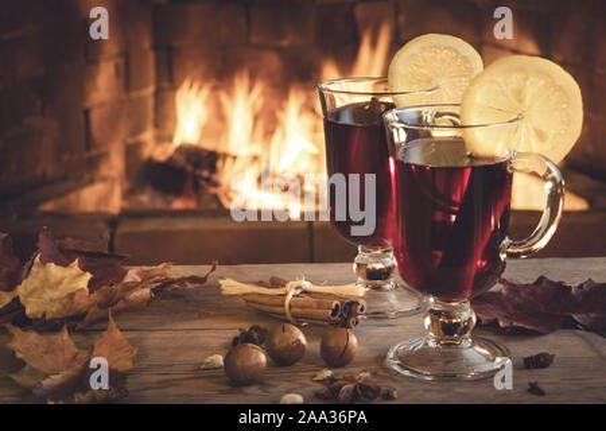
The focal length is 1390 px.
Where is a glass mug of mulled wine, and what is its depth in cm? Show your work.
Location: (457, 230)
Edges: (449, 376), (457, 107)
Apparent span = sqrt((457 - 449)^2 + (376 - 107)^2) = 269 px
Real span ≈ 14.9 cm
Distance = focal length * real span / apparent span = 1390 * 14.9 / 269 = 77.0 cm
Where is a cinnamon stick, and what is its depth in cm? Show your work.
Location: (295, 301)
Edges: (243, 296), (340, 305)
Apparent span = sqrt((340 - 243)^2 + (305 - 296)^2) = 97 px
Real span ≈ 5.9 cm
Distance = focal length * real span / apparent span = 1390 * 5.9 / 97 = 84.5 cm
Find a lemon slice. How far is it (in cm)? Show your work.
Location: (525, 100)
Edges: (461, 109), (582, 107)
Apparent span = sqrt((582 - 461)^2 + (109 - 107)^2) = 121 px
Real span ≈ 6.8 cm
Distance = focal length * real span / apparent span = 1390 * 6.8 / 121 = 78.1 cm
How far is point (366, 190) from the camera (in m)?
0.874
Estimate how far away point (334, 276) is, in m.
0.926
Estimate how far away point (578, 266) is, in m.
0.935
